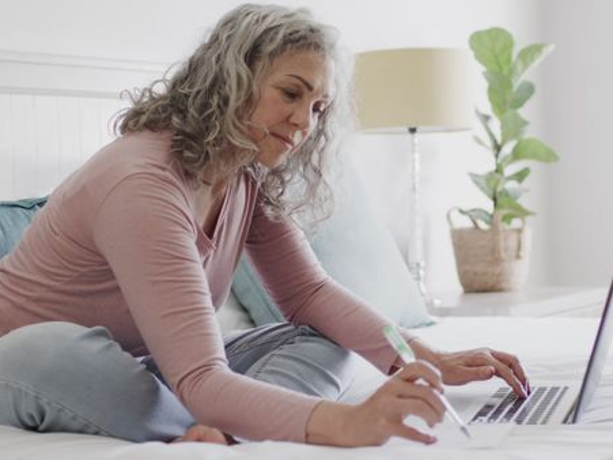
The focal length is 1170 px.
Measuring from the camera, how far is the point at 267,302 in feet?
7.59

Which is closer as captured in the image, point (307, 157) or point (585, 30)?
point (307, 157)

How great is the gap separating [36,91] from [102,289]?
90cm

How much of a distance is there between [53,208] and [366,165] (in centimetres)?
200

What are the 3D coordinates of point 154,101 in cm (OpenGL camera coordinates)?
(-21, 18, -164)

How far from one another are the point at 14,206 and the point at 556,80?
291 cm

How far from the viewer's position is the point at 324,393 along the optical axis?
1.64 m

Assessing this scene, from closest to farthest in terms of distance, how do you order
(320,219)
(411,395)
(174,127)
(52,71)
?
(411,395) < (174,127) < (320,219) < (52,71)

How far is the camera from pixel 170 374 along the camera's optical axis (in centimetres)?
135

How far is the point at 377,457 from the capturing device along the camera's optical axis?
117 cm

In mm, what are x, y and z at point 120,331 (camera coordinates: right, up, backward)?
(-252, -137, -1600)

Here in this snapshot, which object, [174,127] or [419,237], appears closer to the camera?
[174,127]

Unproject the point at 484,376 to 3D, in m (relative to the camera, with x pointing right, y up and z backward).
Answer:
(0.25, -0.21, -1.63)

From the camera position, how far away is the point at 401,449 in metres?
1.20

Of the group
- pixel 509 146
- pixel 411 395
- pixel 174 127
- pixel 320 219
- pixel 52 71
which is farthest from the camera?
pixel 509 146

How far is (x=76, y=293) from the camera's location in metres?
1.56

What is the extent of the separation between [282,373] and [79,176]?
38 cm

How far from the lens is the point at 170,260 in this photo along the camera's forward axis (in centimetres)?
138

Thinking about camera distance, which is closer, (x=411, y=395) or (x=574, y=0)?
(x=411, y=395)

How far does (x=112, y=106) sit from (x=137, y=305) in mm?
1210

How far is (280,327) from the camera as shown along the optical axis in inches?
71.3

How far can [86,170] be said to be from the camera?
4.94ft

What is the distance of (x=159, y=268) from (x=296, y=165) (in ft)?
1.73
